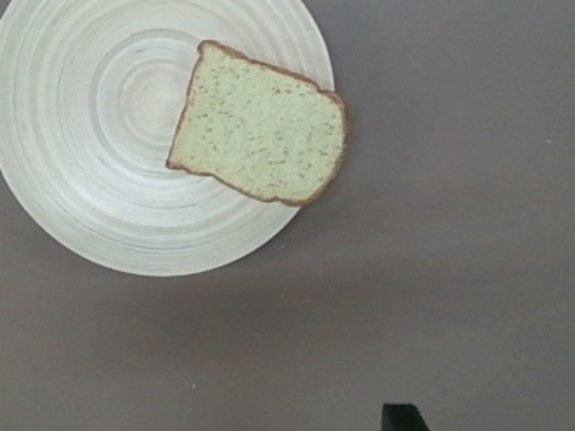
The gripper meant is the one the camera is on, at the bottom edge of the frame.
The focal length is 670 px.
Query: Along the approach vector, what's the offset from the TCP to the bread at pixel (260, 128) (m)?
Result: Around 0.398 m
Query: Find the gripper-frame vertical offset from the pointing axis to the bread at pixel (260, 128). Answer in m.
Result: Up by 0.056 m
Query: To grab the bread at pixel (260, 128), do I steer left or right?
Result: Right
